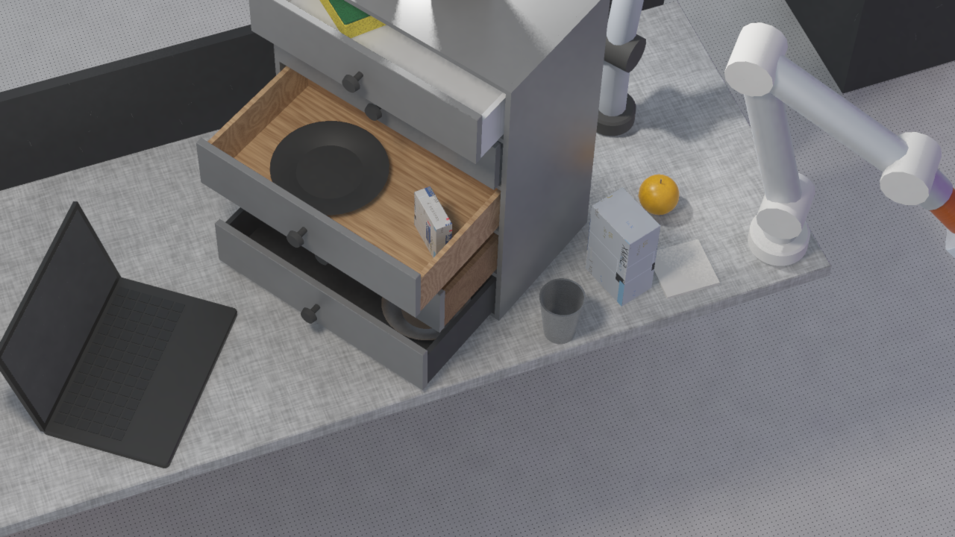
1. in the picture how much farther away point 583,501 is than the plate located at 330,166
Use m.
0.98 m
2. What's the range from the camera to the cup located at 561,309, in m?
3.59 m
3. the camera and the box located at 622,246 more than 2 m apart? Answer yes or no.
yes
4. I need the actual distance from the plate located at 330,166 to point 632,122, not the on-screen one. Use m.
0.60 m
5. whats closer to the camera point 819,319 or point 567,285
point 567,285
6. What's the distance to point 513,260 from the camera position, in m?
3.52 m
